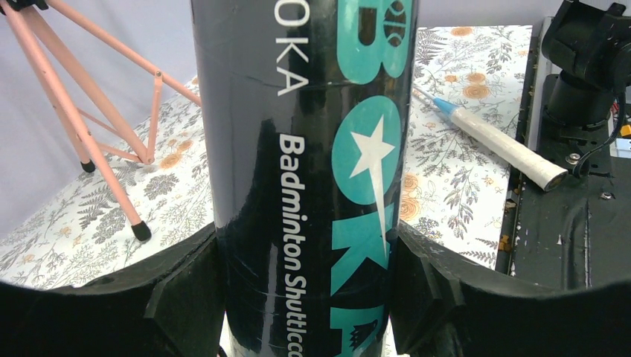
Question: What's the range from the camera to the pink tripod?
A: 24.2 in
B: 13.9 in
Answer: B: 13.9 in

